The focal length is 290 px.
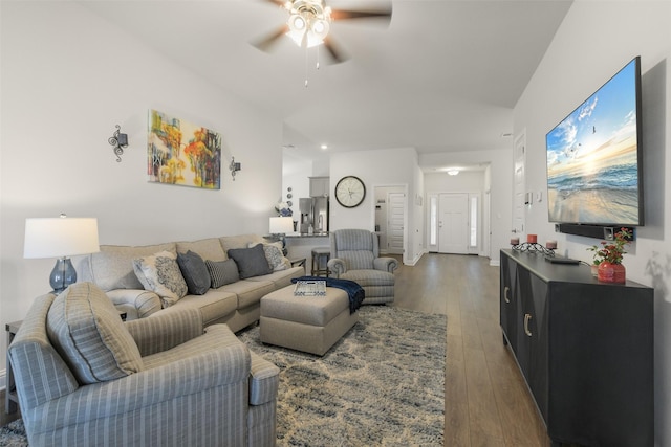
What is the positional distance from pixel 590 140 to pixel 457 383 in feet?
5.93

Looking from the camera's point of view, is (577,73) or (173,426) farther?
(577,73)

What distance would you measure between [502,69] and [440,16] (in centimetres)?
129

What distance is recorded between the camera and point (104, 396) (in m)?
1.02

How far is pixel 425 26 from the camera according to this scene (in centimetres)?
250

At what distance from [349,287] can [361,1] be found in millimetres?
2464

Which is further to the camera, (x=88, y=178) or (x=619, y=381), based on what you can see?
(x=88, y=178)

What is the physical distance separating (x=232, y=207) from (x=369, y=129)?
2.94m

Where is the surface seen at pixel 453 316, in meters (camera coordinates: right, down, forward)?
(1.40, 1.11, 3.45)

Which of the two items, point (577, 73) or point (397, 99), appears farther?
point (397, 99)

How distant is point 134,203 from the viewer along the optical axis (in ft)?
9.29

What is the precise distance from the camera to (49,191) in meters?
2.21

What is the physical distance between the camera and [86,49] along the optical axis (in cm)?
242

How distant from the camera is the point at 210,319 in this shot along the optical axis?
2.45m

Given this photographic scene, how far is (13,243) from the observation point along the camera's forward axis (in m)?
2.03

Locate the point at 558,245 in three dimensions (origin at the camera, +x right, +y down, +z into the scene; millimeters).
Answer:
(1903, 188, 2475)

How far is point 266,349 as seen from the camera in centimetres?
259

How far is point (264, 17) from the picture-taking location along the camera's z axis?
240cm

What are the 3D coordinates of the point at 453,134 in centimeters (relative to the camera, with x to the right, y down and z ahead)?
(234, -177, 575)

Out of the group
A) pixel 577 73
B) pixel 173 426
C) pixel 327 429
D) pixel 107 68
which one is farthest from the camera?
pixel 107 68

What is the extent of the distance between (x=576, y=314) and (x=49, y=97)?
368 cm

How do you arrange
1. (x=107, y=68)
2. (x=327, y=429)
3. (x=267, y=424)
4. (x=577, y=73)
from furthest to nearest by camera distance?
(x=107, y=68) → (x=577, y=73) → (x=327, y=429) → (x=267, y=424)

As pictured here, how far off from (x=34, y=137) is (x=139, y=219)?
3.27 ft
